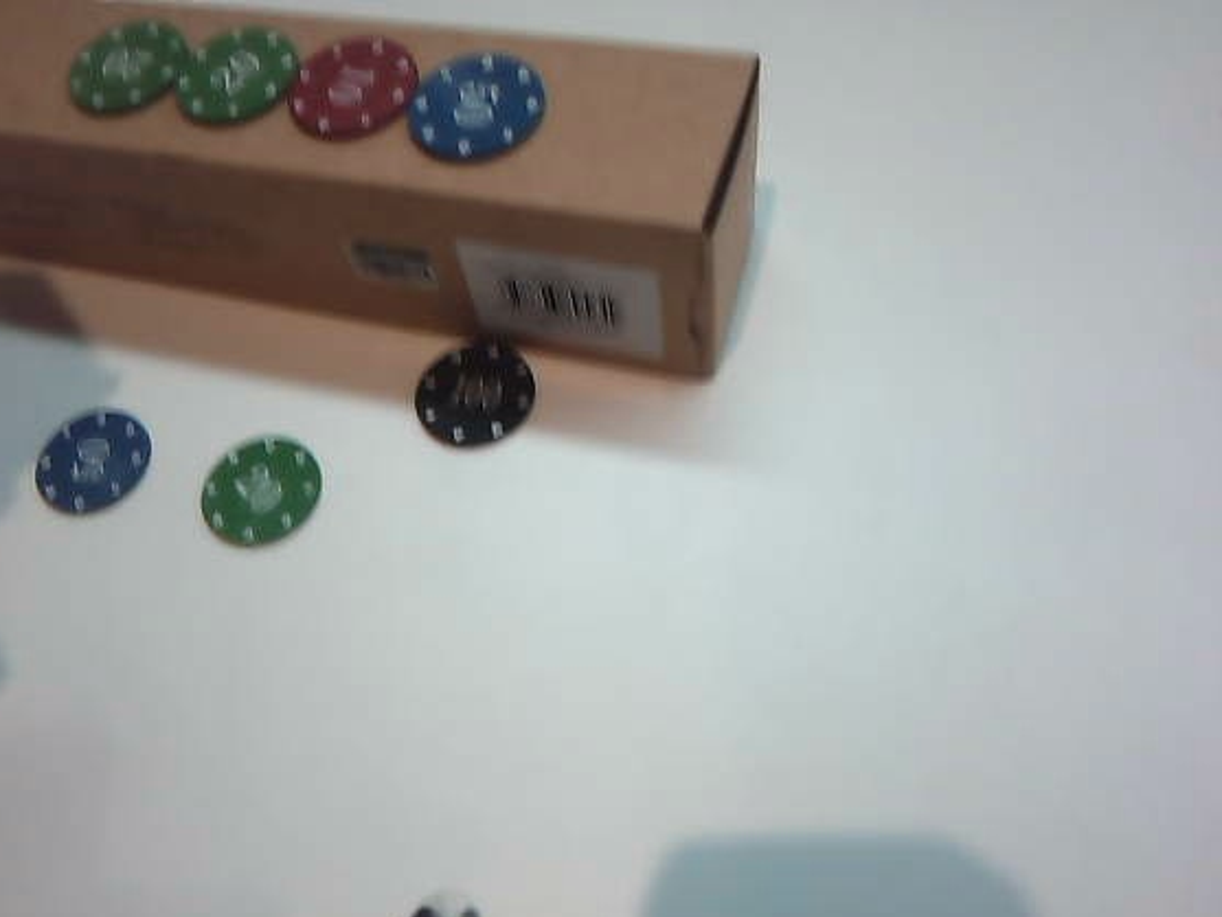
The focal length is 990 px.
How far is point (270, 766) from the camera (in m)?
0.277
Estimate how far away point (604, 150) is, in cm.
26.6
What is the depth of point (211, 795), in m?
0.276
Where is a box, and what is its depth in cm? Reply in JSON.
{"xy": [597, 240], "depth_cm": 26.5}
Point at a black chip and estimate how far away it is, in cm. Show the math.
Location: (474, 393)
Edge pixels: (422, 422), (528, 369)
Apparent size = √((528 − 422)² + (422 − 369)²) = 119 px
Actual size ≈ 3.8 cm
Depth = focal length × actual size / apparent size = 990 × 3.8 / 119 = 31.6 cm
